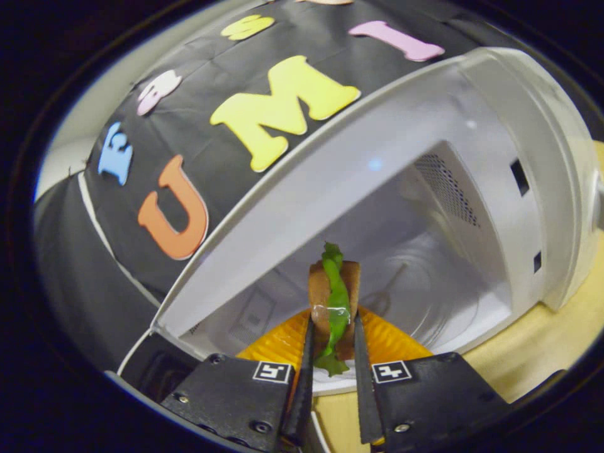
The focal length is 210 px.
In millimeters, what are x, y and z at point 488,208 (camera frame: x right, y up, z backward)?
(97, 12, -71)

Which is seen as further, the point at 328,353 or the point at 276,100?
the point at 276,100

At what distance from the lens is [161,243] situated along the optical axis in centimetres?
59.2

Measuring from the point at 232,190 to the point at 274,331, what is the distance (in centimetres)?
49.1

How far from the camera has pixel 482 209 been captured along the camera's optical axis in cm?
7.6

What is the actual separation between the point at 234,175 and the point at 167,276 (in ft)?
1.621

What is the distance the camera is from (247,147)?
1.644ft

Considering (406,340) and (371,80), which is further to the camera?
(371,80)

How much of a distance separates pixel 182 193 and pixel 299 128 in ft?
1.342

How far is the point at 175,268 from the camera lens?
60.2 centimetres

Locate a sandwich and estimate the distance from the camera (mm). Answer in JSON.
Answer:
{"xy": [336, 302], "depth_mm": 111}

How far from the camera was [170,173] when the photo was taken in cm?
52.9

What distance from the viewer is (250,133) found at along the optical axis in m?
0.490

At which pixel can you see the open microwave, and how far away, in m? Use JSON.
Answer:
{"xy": [489, 208], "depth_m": 0.071}

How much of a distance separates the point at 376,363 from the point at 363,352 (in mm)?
16

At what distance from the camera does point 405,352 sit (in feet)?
0.233

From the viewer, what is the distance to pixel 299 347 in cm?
8.9

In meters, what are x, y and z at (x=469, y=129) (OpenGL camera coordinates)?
(0.072, 0.051, -0.056)

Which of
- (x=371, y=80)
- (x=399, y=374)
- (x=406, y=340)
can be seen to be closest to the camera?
(x=399, y=374)
